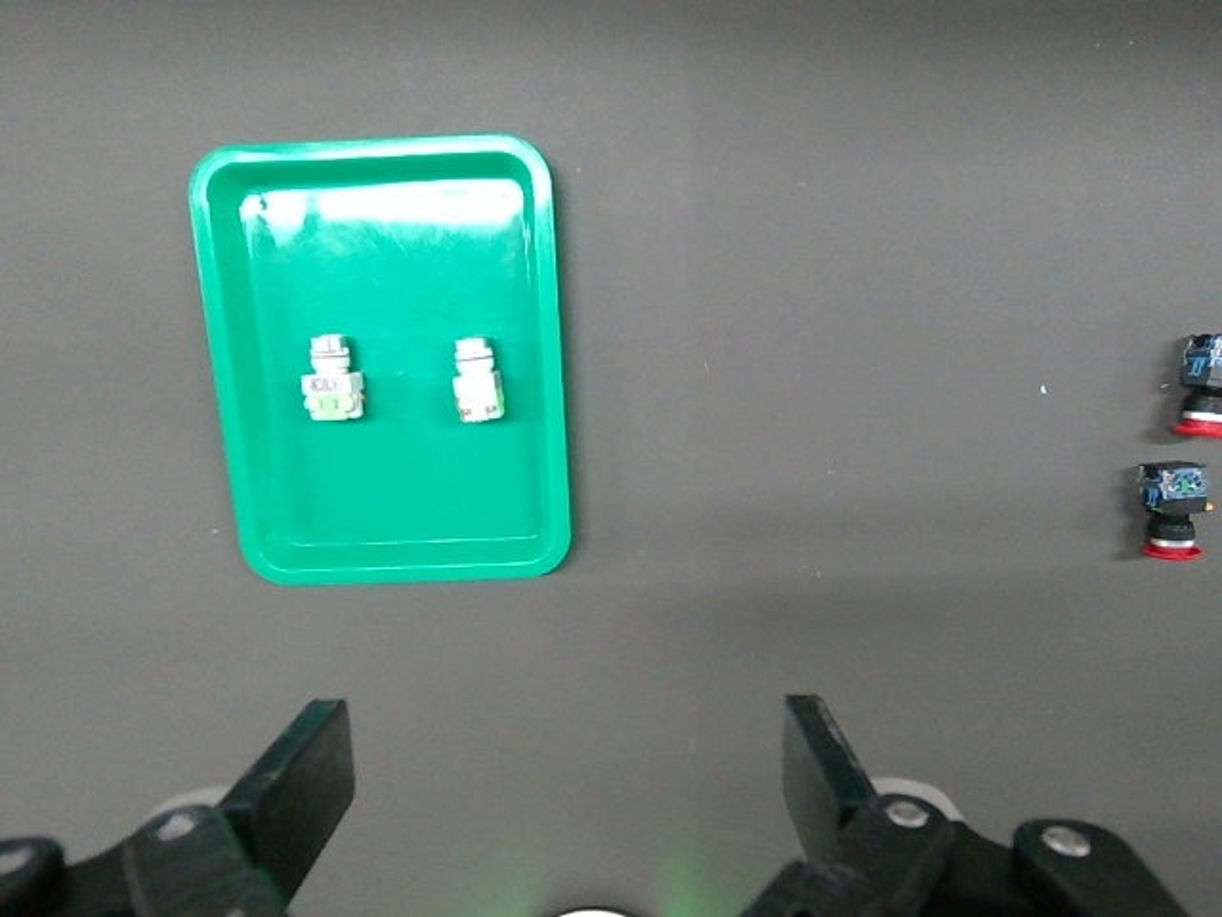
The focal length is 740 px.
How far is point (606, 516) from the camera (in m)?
0.606
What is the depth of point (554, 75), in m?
0.538
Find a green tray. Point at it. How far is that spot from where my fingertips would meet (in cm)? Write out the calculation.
Where the fingertips would meet: at (570, 746), depth: about 16.4 cm
Green tray: at (405, 247), depth: about 56.4 cm
Forward = object depth - fingertip depth = 56.4 - 16.4 = 40.0 cm
Right of the fingertips: about -15.1 cm
Down from the fingertips: about -23.0 cm
Total distance = sqrt(forward^2 + right^2 + down^2) = sqrt(40.0^2 + (-15.1)^2 + (-23.0)^2) = 48.5 cm
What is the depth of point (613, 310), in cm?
57.2
